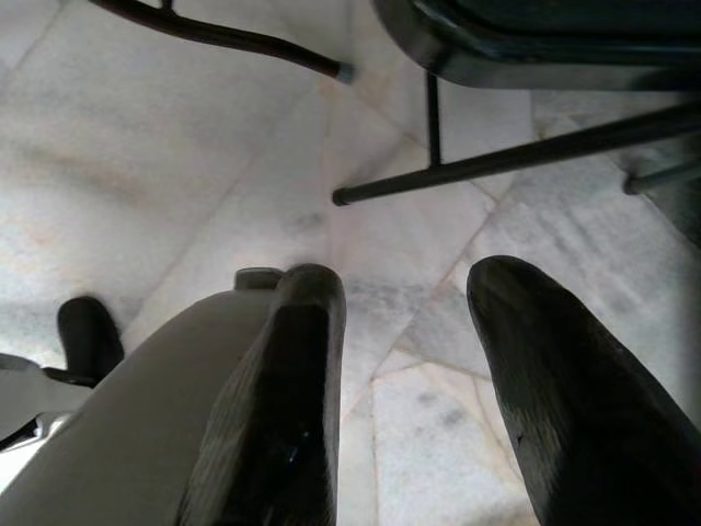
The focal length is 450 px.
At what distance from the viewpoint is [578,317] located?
7.1cm

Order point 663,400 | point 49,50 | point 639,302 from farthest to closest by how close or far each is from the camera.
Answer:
1. point 639,302
2. point 49,50
3. point 663,400

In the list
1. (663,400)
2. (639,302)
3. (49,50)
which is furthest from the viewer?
(639,302)

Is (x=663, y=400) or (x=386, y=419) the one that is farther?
(x=386, y=419)

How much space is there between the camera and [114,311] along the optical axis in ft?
2.018

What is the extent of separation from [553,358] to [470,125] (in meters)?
0.628

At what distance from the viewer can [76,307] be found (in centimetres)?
60.3

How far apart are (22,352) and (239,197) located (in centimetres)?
36.4

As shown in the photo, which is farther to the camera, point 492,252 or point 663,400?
point 492,252

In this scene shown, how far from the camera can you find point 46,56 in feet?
1.951

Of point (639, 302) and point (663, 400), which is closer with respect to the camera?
point (663, 400)

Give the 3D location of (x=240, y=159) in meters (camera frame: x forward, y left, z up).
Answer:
(0.618, 0.154, 0.136)

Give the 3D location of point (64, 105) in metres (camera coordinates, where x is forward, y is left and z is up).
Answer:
(0.599, 0.389, 0.205)

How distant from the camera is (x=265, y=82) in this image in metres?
0.614

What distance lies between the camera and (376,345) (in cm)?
65.0

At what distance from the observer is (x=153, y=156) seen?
609 mm

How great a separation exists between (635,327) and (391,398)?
39.8cm

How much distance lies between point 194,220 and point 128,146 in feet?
0.437

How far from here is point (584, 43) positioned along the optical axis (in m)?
0.220

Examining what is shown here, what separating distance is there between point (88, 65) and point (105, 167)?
13.8 centimetres

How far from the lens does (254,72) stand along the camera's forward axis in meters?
0.612

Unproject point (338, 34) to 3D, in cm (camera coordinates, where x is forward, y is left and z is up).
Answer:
(62.0, 1.6, 31.2)

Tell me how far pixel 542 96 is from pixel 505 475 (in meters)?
0.569
